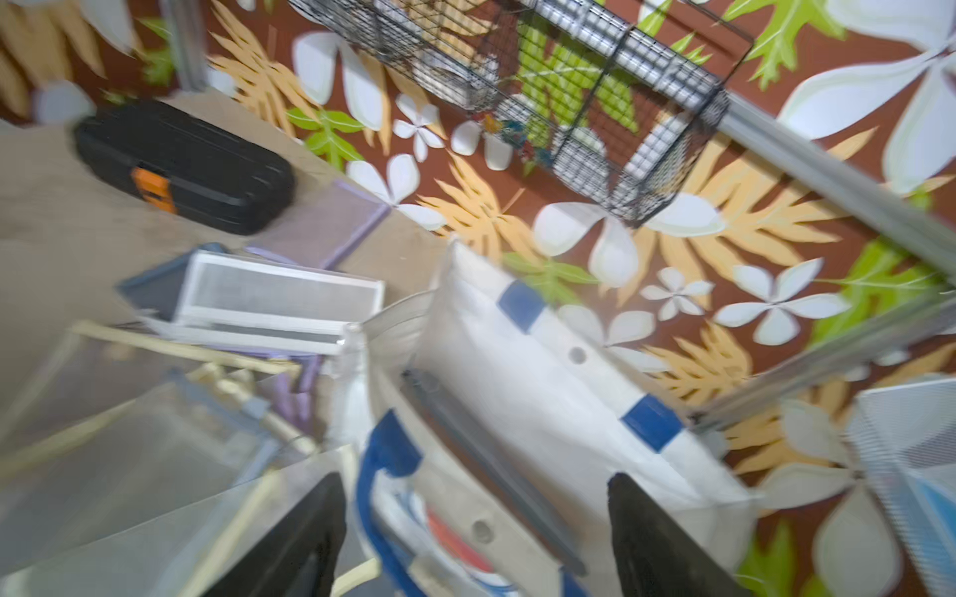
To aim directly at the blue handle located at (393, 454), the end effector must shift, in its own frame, down.
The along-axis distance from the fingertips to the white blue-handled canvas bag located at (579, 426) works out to 17.3cm.
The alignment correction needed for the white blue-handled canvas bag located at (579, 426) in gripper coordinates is 9.7cm right and 15.7cm down.
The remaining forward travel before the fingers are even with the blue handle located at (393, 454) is 8.1cm.
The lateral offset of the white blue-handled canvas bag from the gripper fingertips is 9.7cm right.
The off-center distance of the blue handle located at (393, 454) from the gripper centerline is 5.2cm left.
